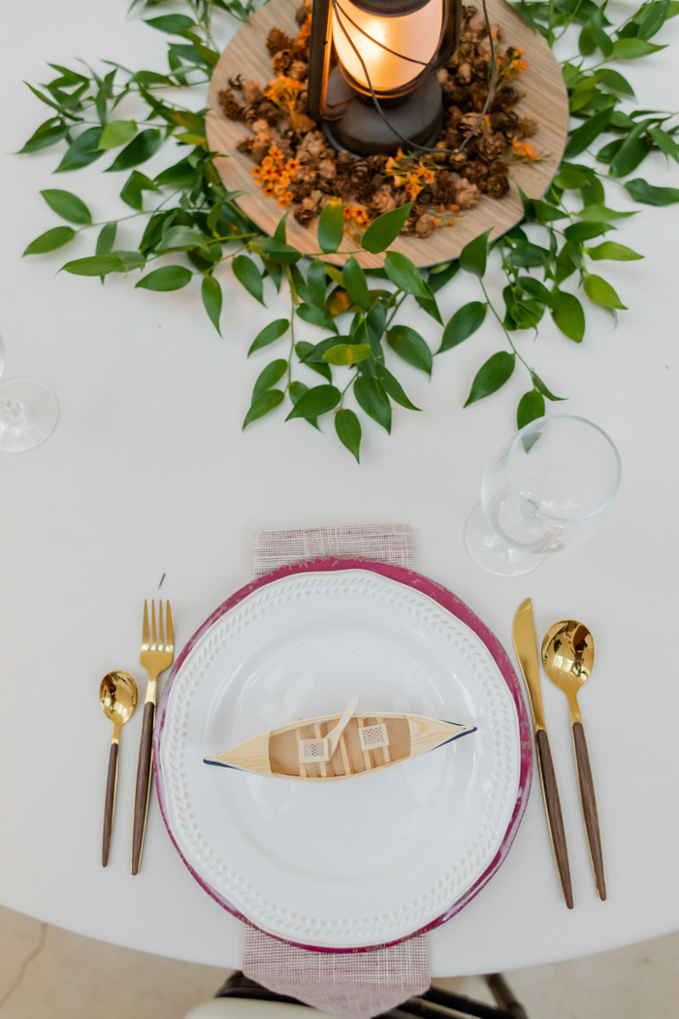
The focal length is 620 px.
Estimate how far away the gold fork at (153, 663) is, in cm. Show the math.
Edges: (151, 601), (139, 863)
Physical size parallel to the image plane ≈ 23.3 cm
Apparent size = √((151 − 139)² + (863 − 601)²) = 262 px
Distance from the camera = focal length × physical size ÷ apparent size = 620 × 23.3 ÷ 262 = 55.1 cm
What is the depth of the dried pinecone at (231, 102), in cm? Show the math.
Edges: (221, 89), (239, 121)
Physical size parallel to the image plane ≈ 3.7 cm
Apparent size = √((239 − 221)² + (121 − 89)²) = 37 px
Distance from the camera = focal length × physical size ÷ apparent size = 620 × 3.7 ÷ 37 = 62.0 cm
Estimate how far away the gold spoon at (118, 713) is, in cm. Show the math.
Edges: (106, 674), (106, 864)
Physical size parallel to the image plane ≈ 17.2 cm
Apparent size = 864 − 674 = 190 px
Distance from the camera = focal length × physical size ÷ apparent size = 620 × 17.2 ÷ 190 = 56.1 cm
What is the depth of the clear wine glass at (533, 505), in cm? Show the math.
Edges: (589, 421), (495, 573)
Physical size parallel to the image plane ≈ 15.7 cm
Apparent size = √((589 − 495)² + (573 − 421)²) = 179 px
Distance from the camera = focal length × physical size ÷ apparent size = 620 × 15.7 ÷ 179 = 54.4 cm
